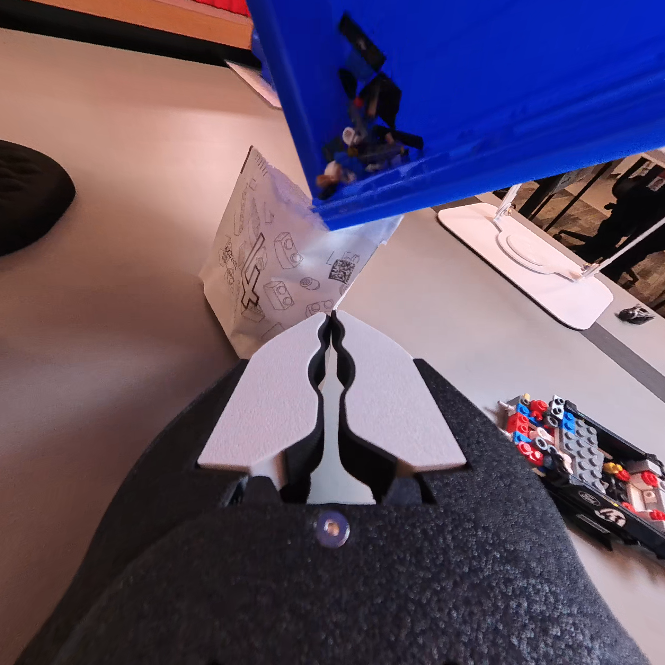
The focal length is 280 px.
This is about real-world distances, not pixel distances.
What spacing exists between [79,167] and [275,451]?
0.328 metres

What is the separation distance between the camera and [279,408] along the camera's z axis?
0.255 feet

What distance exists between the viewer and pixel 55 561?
107 mm

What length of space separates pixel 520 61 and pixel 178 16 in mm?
602

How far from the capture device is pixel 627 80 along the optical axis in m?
0.096

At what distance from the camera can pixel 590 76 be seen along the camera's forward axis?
10.8cm

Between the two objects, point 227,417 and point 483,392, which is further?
point 483,392

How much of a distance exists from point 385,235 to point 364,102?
0.074m

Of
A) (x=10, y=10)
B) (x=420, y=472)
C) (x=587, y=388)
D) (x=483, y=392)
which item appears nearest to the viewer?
(x=420, y=472)

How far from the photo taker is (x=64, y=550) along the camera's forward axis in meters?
0.109

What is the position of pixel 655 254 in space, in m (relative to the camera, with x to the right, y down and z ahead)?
(3.318, -0.803, 2.869)

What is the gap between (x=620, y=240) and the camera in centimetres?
169.3

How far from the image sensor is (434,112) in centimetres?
14.7

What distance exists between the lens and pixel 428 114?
5.86 inches

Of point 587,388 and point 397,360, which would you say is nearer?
point 397,360

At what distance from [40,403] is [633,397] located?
0.445 m

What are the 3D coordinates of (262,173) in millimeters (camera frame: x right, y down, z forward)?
(-34, -76, 133)
